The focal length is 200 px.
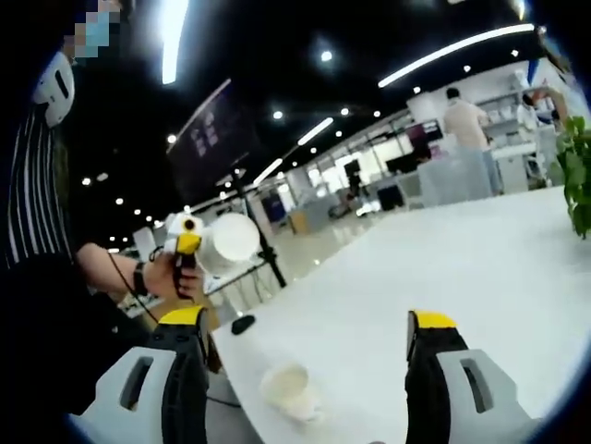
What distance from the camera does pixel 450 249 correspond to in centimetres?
50.4

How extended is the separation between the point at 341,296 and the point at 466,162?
938 millimetres

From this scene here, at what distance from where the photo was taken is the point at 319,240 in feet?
14.74

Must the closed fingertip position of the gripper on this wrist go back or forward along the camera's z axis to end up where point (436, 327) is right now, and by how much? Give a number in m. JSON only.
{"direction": "back", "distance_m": 0.054}

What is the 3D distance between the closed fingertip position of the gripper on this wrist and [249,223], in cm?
12.2

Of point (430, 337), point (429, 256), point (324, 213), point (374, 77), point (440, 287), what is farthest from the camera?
point (324, 213)

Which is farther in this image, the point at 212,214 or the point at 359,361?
the point at 212,214

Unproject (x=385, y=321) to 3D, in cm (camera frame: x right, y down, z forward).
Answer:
(17.8, 21.1, 37.3)

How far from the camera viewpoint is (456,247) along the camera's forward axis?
49.1 cm

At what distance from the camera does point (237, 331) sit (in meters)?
0.54

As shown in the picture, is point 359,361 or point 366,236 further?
point 366,236

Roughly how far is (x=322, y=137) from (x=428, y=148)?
3.54 m

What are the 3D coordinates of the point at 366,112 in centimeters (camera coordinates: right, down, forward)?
(157.2, -292.6, 428.8)

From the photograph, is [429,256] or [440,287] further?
[429,256]

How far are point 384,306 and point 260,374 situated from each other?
334mm

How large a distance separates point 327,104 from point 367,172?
249.5 centimetres

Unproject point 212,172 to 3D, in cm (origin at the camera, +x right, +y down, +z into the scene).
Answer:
(-38.7, -22.4, 74.0)

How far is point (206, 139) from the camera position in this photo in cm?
68.8

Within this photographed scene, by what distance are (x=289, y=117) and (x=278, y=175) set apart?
191.8 cm

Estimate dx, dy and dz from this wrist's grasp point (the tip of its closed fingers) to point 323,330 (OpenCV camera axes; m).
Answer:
(0.034, 0.202, 0.306)

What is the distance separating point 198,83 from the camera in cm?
177.8

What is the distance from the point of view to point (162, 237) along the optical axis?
5.11 meters

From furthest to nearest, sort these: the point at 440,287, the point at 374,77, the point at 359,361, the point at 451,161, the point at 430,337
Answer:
the point at 374,77
the point at 451,161
the point at 440,287
the point at 359,361
the point at 430,337

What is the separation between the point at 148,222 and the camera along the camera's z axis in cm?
453.8

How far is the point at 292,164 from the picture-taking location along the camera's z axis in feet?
17.79

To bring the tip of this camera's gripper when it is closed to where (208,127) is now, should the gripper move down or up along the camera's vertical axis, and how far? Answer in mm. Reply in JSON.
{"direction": "up", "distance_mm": 461}

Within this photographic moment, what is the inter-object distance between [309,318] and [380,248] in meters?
0.44
